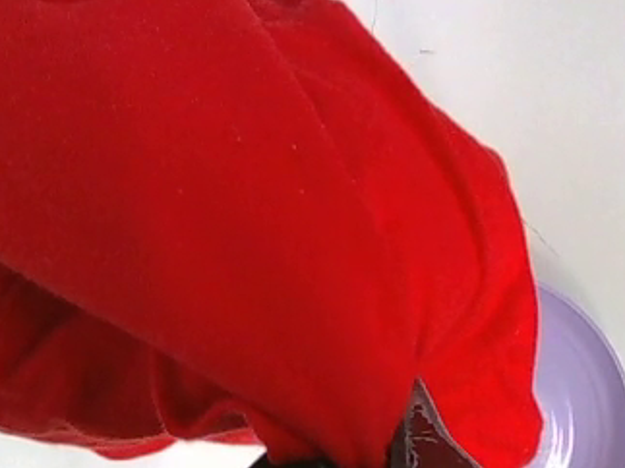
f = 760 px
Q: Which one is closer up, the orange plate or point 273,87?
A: I don't see the orange plate anywhere in the frame.
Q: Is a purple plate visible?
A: Yes
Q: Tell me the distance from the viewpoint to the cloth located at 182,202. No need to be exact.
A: About 11 cm
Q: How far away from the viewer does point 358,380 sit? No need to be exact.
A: About 10 cm
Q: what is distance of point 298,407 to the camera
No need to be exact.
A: About 10 cm
